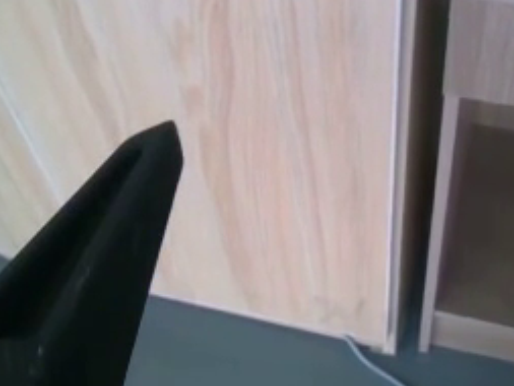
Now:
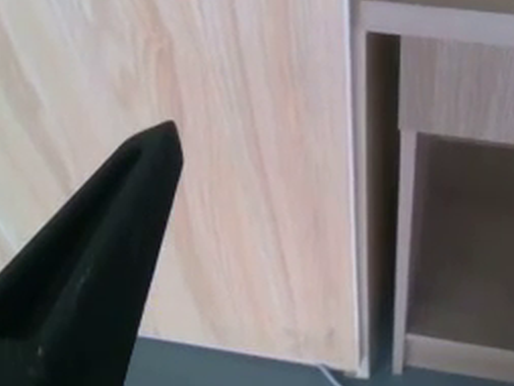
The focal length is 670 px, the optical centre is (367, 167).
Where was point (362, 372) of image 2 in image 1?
[389, 348]
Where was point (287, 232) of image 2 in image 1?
[325, 196]
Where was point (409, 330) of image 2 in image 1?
[438, 307]
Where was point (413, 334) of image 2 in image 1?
[441, 311]
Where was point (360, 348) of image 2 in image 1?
[388, 323]
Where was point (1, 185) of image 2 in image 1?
[52, 137]
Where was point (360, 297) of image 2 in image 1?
[393, 267]
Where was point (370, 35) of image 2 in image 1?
out of view
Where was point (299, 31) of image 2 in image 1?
out of view
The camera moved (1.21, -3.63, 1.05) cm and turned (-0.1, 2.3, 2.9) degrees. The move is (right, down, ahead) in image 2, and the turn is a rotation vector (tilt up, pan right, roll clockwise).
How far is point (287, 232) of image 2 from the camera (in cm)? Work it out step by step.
In image 1: (325, 196)
Lens distortion: small
Corrected for the turn = (325, 196) rotated by (0.1, -2.3, -2.9) degrees = (299, 198)
Shift in y = 198 − 232 = -34 px
Pixels from centre = 198 − 167 = 31 px
Depth = (focal length × move down − pixels from centre × move ahead) ÷ shift = (670 × (-3.63) − 31 × 1.05) ÷ (-34) = (-2432.1 − 32.55) ÷ (-34) = -2464.65 ÷ (-34) = 72.5 cm
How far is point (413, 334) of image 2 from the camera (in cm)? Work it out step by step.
In image 1: (441, 311)
Lens distortion: small
Corrected for the turn = (441, 311) rotated by (0.1, -2.3, -2.9) degrees = (421, 306)
Shift in y = 306 − 334 = -28 px
Pixels from centre = 306 − 167 = 139 px
Depth = (focal length × move down − pixels from centre × move ahead) ÷ shift = (670 × (-3.63) − 139 × 1.05) ÷ (-28) = (-2432.1 − 145.95) ÷ (-28) = -2578.05 ÷ (-28) = 92.1 cm
